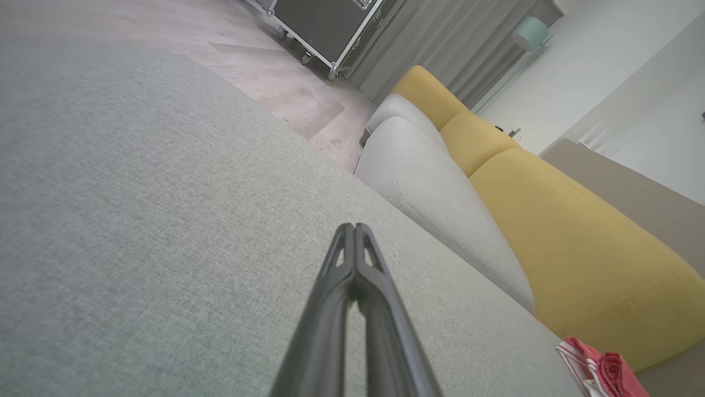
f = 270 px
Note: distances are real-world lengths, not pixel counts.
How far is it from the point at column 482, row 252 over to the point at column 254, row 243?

62.9 centimeters.

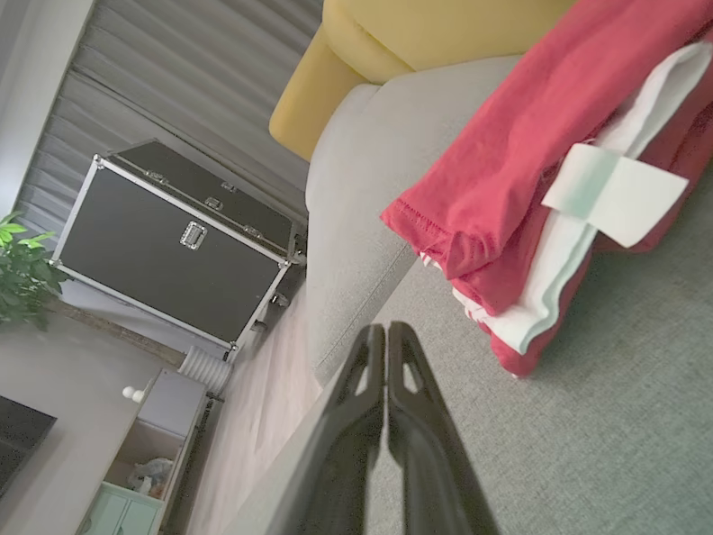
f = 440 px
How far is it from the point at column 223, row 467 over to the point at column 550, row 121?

236.6 centimeters.

